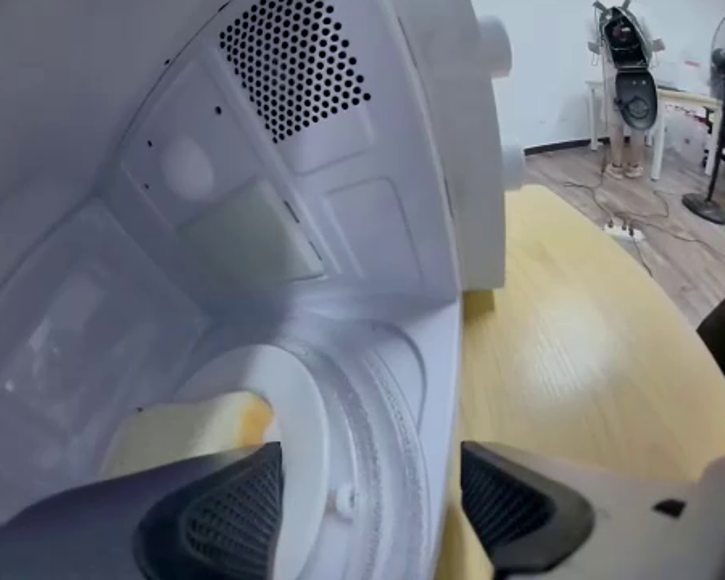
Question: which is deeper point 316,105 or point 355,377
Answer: point 355,377

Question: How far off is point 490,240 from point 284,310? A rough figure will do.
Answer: 159 millimeters

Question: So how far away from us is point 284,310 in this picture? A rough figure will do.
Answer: 188 millimeters

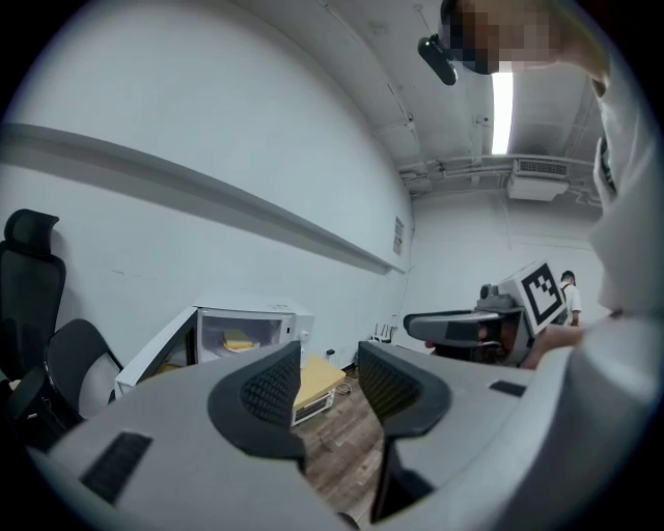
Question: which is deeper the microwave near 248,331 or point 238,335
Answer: the microwave near 248,331

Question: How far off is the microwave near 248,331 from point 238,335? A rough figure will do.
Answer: 106 millimeters

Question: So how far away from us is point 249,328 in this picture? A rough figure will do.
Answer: 711 millimeters

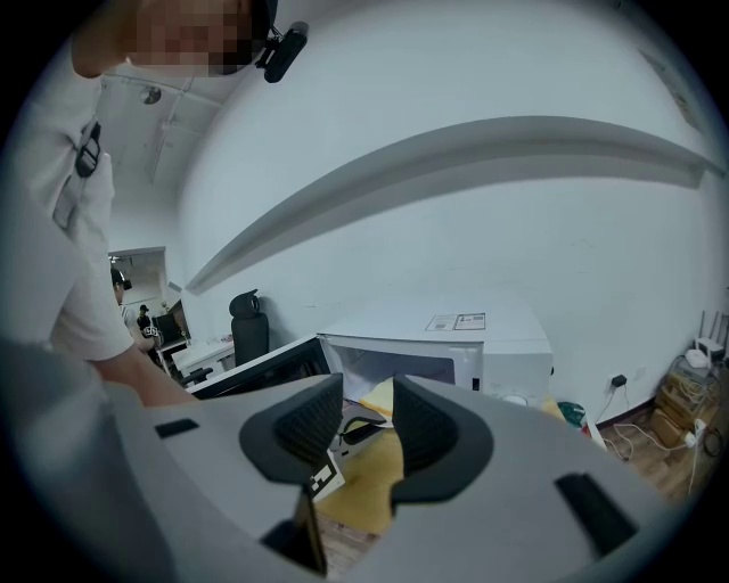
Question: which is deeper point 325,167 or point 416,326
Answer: point 325,167

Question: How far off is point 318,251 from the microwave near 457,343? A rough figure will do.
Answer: 750 millimeters

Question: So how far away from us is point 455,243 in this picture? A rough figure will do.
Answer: 569 millimeters

